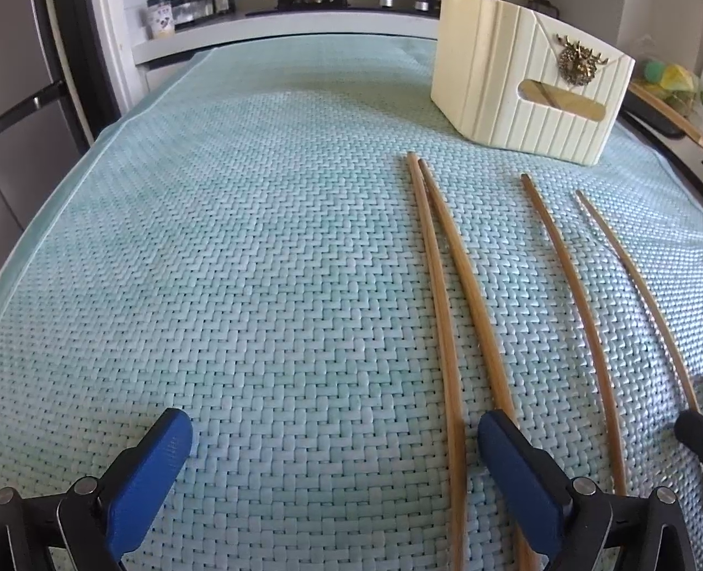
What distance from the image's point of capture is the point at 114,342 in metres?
0.125

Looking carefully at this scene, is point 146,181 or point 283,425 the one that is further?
point 146,181

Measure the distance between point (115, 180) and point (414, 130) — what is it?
0.801 ft

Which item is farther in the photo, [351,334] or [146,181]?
[146,181]

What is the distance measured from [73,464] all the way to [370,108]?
0.332 meters

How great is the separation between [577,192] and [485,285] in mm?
148

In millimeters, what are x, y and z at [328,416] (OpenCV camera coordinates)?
(-8, 45, 111)

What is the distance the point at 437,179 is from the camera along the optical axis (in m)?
0.210

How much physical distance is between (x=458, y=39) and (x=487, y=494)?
1.017 feet

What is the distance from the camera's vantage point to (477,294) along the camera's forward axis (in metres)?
0.143

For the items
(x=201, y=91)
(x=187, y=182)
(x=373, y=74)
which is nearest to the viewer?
(x=187, y=182)

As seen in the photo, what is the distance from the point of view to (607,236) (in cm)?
18.5

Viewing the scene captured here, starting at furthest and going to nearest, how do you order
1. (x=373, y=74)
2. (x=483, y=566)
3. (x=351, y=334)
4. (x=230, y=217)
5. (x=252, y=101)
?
(x=373, y=74)
(x=252, y=101)
(x=230, y=217)
(x=351, y=334)
(x=483, y=566)

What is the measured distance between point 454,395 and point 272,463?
68mm

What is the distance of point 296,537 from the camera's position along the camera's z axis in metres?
0.083

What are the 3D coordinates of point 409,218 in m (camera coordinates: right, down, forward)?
(0.032, -0.036, 0.181)

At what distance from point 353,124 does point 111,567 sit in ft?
0.972

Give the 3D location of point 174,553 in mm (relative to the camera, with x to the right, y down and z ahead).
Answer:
(-57, 86, 74)

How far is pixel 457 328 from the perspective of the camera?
5.37 inches

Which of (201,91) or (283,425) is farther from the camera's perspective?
(201,91)

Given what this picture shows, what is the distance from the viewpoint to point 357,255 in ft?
0.529

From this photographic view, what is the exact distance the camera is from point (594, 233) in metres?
0.188

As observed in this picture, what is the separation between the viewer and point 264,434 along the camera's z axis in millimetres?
105
